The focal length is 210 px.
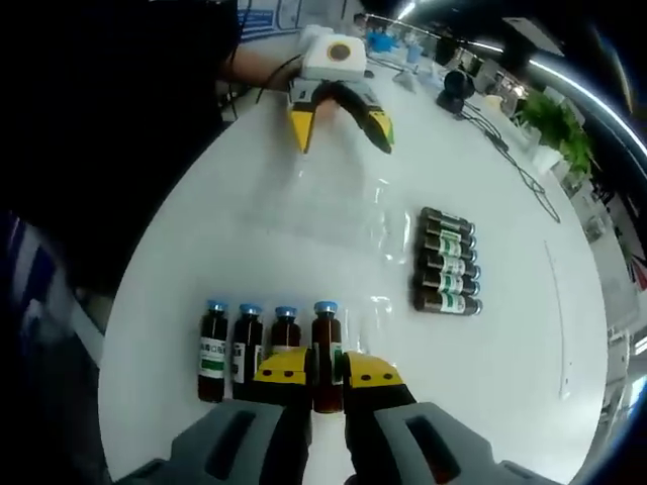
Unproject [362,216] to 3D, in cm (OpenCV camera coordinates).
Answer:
(2.6, -3.0, 20.1)

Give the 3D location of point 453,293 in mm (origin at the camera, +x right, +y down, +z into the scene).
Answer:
(102, 40, 163)

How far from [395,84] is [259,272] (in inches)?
26.25

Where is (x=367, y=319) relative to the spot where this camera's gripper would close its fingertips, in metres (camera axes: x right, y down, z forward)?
(0.013, -0.001, 0.026)

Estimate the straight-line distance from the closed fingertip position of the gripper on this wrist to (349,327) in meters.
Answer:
0.021

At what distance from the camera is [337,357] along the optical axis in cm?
10.0

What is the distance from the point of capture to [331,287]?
16.2 cm

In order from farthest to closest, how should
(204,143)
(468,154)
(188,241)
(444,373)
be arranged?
(468,154)
(204,143)
(188,241)
(444,373)

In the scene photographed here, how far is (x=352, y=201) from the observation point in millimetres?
209

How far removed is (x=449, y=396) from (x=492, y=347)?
71mm

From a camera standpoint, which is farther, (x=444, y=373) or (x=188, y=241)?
(x=188, y=241)

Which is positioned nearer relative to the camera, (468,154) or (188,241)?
(188,241)

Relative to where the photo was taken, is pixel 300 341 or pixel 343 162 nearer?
pixel 300 341

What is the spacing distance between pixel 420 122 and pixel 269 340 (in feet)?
1.447

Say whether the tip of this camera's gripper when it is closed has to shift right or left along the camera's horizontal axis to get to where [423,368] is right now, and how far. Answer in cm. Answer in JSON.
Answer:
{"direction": "right", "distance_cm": 5.7}

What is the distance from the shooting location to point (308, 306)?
15.2cm

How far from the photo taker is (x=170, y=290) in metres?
0.135

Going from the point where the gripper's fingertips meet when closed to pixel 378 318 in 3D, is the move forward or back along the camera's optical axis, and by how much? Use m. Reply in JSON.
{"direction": "forward", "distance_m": 0.027}

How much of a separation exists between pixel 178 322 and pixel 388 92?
0.604 metres

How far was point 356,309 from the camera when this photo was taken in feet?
0.513

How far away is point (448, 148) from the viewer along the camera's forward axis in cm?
32.1

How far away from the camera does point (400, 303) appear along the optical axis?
0.537 feet

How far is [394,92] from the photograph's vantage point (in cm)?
44.1

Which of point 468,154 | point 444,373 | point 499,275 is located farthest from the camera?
point 468,154

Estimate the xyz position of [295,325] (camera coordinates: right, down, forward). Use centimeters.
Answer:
(-2.5, 4.8, 12.6)

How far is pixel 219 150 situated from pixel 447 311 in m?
0.306

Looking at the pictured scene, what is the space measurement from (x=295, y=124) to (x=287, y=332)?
166mm
